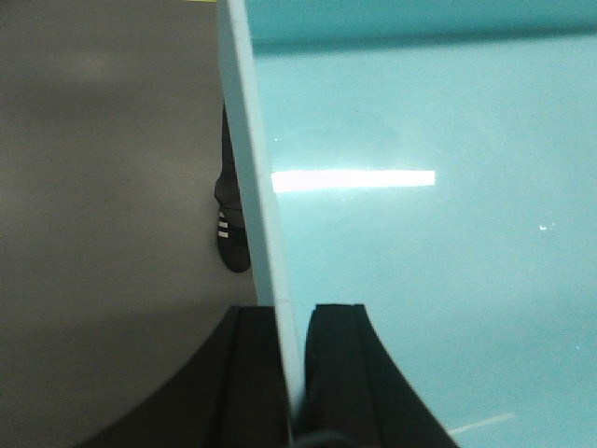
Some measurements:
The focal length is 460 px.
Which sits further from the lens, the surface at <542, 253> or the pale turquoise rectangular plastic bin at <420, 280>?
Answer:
surface at <542, 253>
